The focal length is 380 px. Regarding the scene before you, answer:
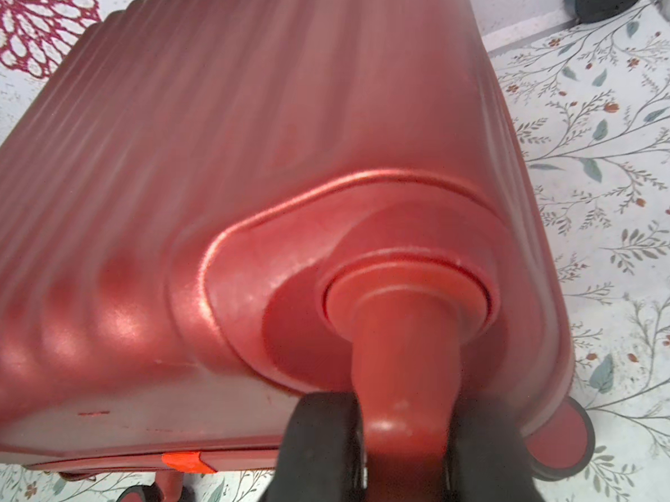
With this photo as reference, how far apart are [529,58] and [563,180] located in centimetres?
21.2

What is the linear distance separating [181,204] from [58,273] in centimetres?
5.6

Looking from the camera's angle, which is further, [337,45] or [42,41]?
[42,41]

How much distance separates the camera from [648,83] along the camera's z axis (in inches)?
15.40

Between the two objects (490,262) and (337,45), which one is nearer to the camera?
(490,262)

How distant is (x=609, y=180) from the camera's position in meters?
0.358

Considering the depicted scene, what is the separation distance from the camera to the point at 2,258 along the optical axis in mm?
187

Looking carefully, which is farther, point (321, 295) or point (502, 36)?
point (502, 36)

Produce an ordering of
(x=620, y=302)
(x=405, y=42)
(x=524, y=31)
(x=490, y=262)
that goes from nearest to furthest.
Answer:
(x=490, y=262), (x=405, y=42), (x=620, y=302), (x=524, y=31)

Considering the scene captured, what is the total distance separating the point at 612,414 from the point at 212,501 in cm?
38.4

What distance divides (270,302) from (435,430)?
55 millimetres

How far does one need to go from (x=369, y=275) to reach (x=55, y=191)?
0.174 metres

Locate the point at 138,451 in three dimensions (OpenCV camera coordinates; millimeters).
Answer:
(-114, 112, 242)

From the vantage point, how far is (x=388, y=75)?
0.116 metres

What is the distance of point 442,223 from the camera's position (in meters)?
0.087

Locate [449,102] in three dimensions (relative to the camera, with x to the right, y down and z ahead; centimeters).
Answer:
(3.3, -3.9, 10.5)

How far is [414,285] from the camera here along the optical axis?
85 mm

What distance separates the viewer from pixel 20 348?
0.149m

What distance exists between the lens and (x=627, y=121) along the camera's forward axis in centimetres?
38.1

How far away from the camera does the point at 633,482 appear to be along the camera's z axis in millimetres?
238

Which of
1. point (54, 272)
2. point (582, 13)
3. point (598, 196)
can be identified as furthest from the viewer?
point (582, 13)

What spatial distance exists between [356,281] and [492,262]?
0.033m

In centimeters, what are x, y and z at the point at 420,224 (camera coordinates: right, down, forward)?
(2.0, -0.6, 8.7)
